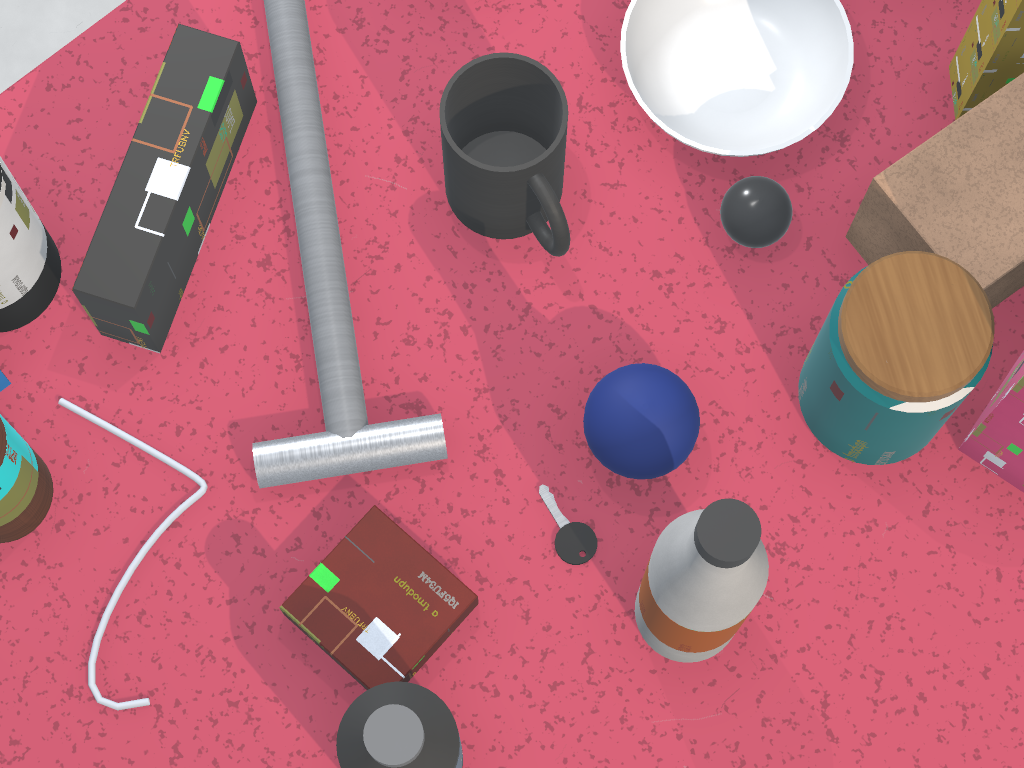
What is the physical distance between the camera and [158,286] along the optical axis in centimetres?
116.2

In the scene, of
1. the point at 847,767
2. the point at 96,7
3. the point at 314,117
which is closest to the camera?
the point at 847,767

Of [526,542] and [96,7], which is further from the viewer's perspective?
[96,7]

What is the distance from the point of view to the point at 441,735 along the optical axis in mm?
1042

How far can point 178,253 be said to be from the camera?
3.879ft

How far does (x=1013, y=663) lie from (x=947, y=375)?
20.4cm

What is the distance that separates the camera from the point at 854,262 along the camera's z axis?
1.229 m

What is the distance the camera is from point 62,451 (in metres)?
1.196

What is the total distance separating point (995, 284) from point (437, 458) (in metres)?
0.330

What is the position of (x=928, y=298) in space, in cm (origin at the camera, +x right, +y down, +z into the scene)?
(21.8, -4.5, 106.9)

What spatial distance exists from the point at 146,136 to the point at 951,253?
0.456m

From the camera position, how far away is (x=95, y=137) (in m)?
1.249

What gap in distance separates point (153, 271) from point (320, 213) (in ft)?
0.383

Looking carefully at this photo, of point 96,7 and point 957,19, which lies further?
point 96,7

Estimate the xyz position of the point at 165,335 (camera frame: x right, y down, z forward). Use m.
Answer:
(-0.206, -0.029, 1.210)

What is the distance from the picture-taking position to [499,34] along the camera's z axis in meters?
1.268

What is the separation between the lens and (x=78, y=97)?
4.122ft
